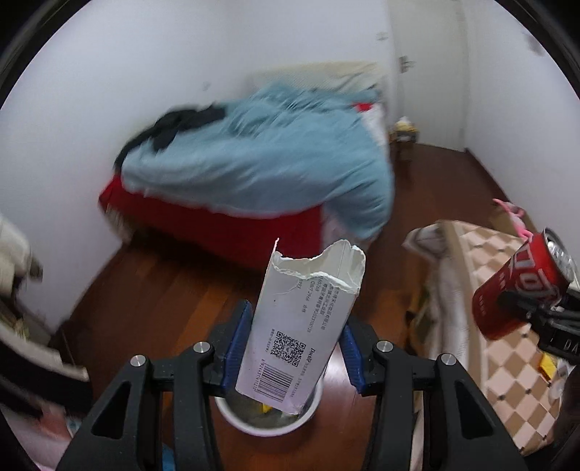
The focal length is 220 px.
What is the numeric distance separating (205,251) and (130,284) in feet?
1.770

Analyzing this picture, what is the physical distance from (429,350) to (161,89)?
2140 mm

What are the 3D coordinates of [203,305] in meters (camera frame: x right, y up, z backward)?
(-0.401, -0.264, -0.918)

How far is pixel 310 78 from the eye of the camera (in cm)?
191.0

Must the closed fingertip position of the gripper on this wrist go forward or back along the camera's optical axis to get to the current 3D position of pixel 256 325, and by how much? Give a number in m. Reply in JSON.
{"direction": "back", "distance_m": 0.024}

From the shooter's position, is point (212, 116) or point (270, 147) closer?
point (270, 147)

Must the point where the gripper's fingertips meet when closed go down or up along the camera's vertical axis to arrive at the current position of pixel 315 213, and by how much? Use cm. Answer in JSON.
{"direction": "up", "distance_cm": 12.8}

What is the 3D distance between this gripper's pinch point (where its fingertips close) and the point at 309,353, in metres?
0.037

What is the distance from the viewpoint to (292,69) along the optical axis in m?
1.894

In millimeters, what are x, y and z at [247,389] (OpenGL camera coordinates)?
(-28, -88, -114)

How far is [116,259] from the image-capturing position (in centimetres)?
120.6

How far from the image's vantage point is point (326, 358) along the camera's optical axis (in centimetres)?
9.7

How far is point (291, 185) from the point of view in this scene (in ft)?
1.835

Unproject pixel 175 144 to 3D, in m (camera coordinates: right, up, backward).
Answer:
(-0.713, 0.623, -1.113)

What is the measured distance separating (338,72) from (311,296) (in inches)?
100.17

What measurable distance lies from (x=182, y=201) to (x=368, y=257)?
84.7 centimetres

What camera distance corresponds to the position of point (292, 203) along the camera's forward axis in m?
0.596

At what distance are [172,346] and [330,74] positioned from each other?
2647 millimetres

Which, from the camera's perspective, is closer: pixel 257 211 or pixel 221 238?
pixel 257 211

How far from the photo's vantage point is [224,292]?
0.955 metres

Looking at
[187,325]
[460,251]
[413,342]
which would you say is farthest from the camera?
[187,325]

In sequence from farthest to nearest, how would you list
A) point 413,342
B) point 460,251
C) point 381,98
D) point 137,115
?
point 381,98 → point 137,115 → point 413,342 → point 460,251

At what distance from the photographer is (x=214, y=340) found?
0.257 ft

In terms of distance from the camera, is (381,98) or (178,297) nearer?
(178,297)

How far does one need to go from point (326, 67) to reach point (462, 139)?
176.3 centimetres

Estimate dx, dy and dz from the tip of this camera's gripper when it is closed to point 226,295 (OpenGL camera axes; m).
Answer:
(-0.295, -0.183, -0.813)

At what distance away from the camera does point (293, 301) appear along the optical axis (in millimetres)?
99
